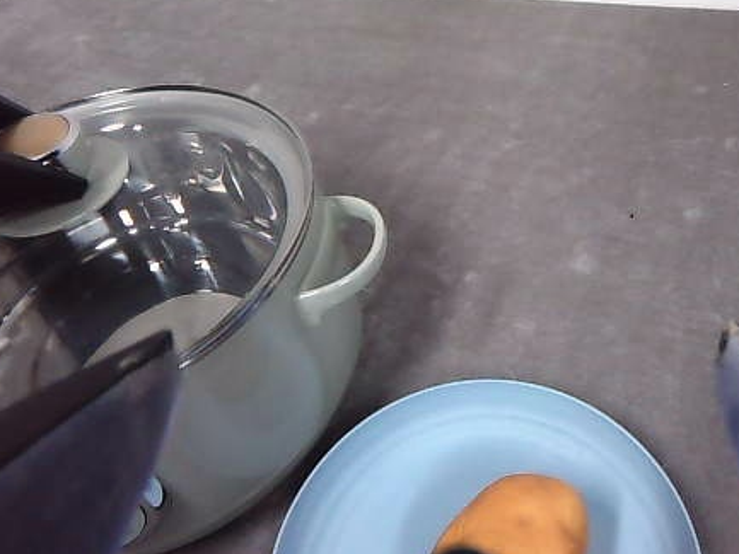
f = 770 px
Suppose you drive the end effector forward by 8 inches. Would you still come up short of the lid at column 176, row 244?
Yes.
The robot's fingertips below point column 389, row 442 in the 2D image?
No.
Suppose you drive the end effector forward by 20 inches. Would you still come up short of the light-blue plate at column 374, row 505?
No.
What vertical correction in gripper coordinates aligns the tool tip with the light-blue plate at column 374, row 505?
0.220 meters down.
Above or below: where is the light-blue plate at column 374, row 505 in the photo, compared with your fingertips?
Below.
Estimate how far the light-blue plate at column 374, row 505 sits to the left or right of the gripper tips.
0.039 meters left.
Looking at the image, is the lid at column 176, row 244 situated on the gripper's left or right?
Left.
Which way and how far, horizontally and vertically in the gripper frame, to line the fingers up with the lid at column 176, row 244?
0.169 meters left, 0.125 meters down.
